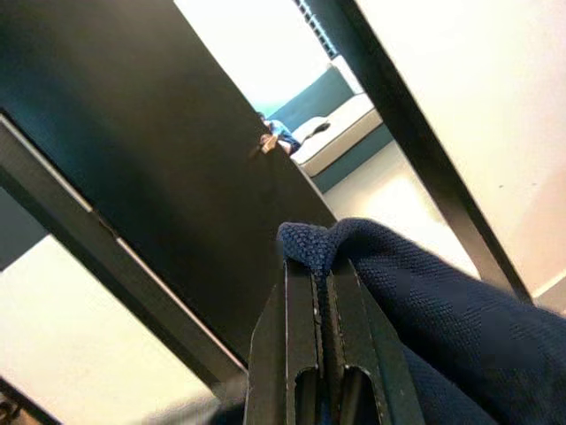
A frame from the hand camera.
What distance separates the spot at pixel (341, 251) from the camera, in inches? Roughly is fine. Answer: 4
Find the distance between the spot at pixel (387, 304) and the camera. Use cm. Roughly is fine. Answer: 10
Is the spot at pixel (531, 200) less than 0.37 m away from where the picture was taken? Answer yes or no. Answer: no
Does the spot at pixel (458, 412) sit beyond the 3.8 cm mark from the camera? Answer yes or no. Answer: yes
